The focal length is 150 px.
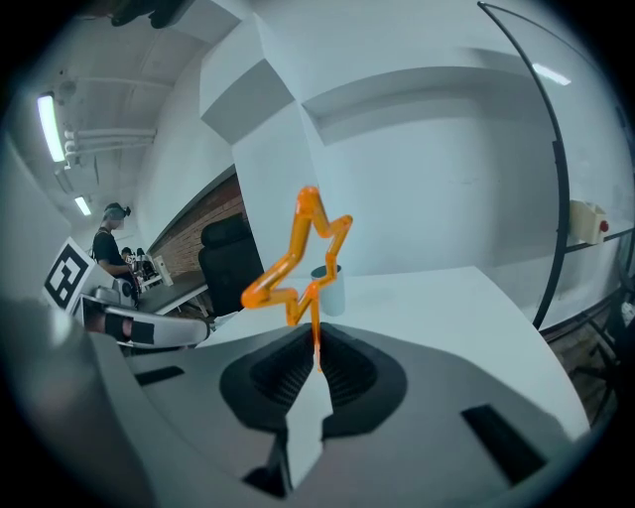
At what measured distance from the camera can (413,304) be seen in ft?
1.055

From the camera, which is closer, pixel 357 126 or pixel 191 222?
pixel 357 126

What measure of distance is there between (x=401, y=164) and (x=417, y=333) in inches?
23.50

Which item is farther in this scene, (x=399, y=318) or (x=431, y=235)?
(x=431, y=235)

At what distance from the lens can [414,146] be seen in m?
0.462

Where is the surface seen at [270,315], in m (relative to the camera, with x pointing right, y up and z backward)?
(-0.146, -0.191, -0.426)

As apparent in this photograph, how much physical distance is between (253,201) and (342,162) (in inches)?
17.28

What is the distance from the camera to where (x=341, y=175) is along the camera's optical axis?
0.616 meters

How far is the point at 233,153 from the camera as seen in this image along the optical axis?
0.601 m

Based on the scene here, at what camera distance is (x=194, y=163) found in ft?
2.666

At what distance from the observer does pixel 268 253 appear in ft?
2.287

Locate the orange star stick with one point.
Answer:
[315, 317]

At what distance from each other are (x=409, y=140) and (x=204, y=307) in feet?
9.288

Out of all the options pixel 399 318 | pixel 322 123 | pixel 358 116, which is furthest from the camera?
pixel 322 123

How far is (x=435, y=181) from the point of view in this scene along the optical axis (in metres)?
0.474

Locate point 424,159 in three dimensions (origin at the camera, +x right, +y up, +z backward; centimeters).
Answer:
(41.9, 36.9, -46.4)

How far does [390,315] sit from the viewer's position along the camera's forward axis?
0.312 metres

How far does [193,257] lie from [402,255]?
2.052 m
